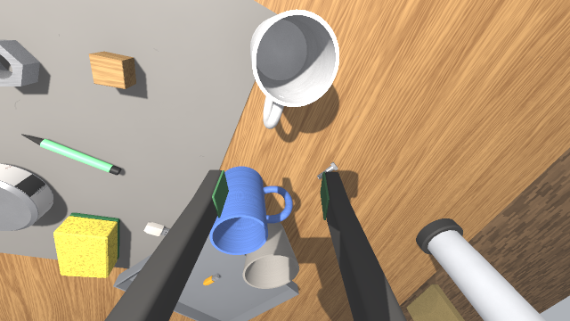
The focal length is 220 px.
[request] Determine if the end effector, advanced 1 in along its pointing direction, would still be short of the mug at (246, 205). Write 1 for yes and 0 for no.
[reply] 1
[request] Which way should I jog the tool to line it up with the bolt, left or right? Tell me briefly.
[reply] Right.
[request] Sideways adjustment for the plug at (156, 229)? Tell me briefly.
[reply] That's 7.8 in to the left.
[request] Which way must you shift to be aligned with the cup at (272, 266): left or right? Tell me briefly.
[reply] Left, that's it.
[request] How far does the hand have to reach forward to get level with point (40, 95)? Tell me briefly.
[reply] 5.0 in more.
[request] Which is closest to the gripper fingers — the mug at (293, 61) or the nut? Tell me briefly.
[reply] My pick is the mug.
